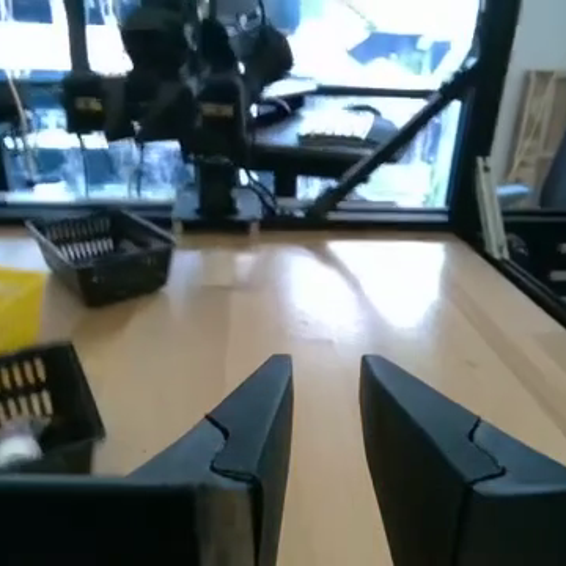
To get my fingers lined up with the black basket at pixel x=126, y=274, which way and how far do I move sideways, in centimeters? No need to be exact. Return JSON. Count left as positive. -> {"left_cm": 16}
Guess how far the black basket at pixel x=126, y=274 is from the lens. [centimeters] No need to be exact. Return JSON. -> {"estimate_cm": 50}
